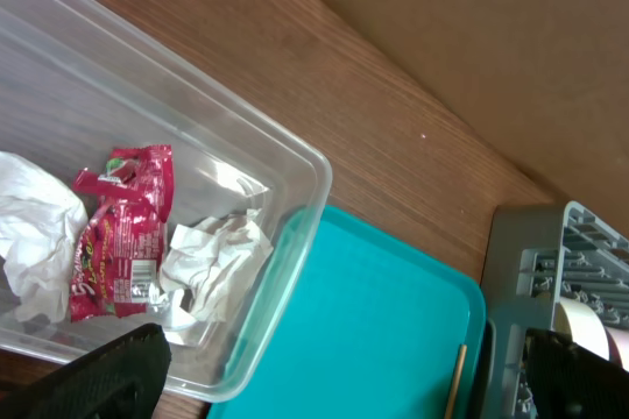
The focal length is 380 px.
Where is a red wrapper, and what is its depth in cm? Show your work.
Location: (121, 248)
Opposite edges: (119, 317), (124, 149)
Apparent span = sqrt((124 - 119)**2 + (317 - 149)**2) = 168 px
Physical span ~ 12.5 cm
Depth = focal length * physical span / apparent span = 380 * 12.5 / 168 = 28.3 cm
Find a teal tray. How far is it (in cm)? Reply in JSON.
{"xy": [386, 310], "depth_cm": 42.9}
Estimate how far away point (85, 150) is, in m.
0.297
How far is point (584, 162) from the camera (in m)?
0.524
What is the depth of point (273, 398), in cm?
35.3
